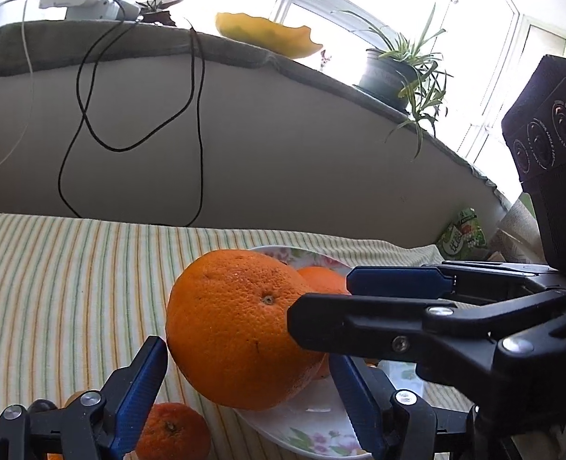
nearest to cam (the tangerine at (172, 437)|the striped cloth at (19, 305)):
tangerine
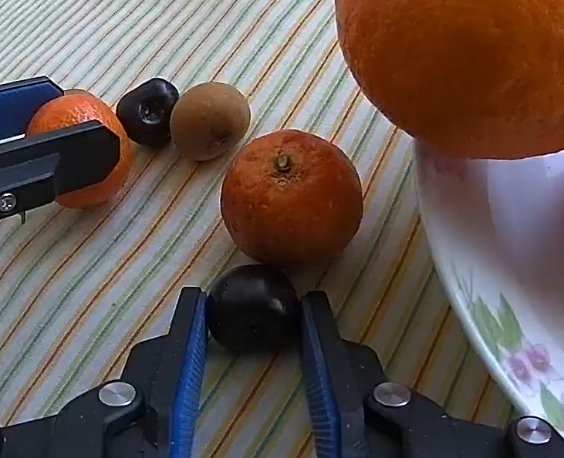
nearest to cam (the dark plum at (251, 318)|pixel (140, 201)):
dark plum at (251, 318)
